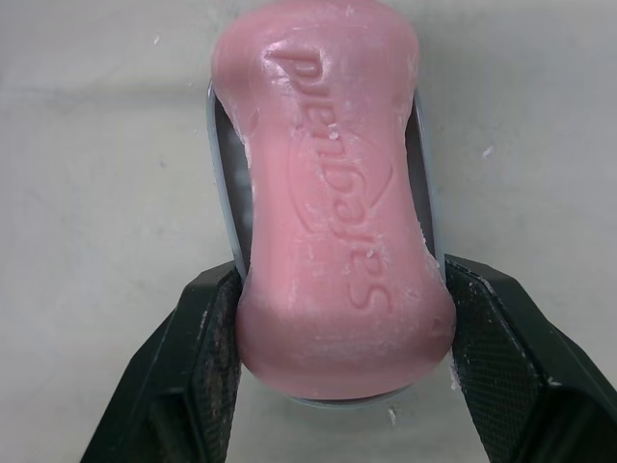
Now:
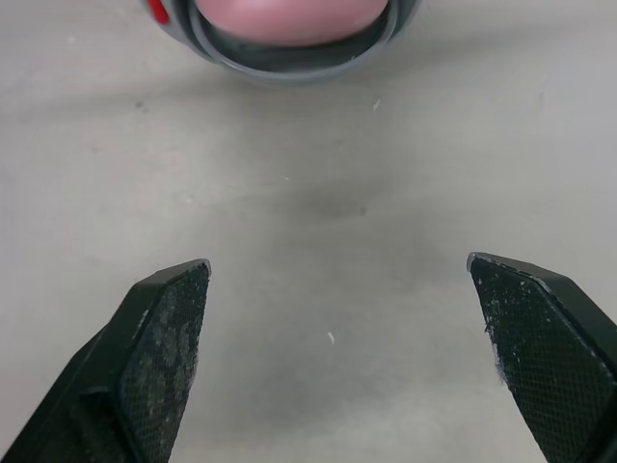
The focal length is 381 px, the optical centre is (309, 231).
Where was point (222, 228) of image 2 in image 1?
hidden
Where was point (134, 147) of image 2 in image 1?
[201, 167]
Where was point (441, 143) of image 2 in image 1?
[559, 208]
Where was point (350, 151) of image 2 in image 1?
[447, 205]
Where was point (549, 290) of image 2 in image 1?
on the gripper
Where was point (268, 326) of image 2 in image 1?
hidden
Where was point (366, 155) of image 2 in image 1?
[466, 212]
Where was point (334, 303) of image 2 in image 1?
hidden
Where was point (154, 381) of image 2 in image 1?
on the gripper
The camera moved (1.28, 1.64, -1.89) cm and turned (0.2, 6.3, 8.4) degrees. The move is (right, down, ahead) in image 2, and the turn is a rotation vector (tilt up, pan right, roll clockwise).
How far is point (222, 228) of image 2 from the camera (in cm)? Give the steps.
In image 1: hidden, so can't triangulate
Depth: about 13.4 cm
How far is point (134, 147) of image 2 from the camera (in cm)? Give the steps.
In image 1: (201, 167)
Lens distortion: small
Corrected for the turn = (201, 167) rotated by (-0.2, -6.3, -8.4) degrees = (146, 186)
Disparity in y = 186 - 147 = 39 px
Pixels from centre = 186 - 231 = -45 px
Depth = (focal length * move down - pixels from centre * move ahead) / disparity = (381 * 1.64 - (-45) * (-1.89)) / 39 = (624.84 - 85.05) / 39 = 539.79 / 39 = 13.8 cm
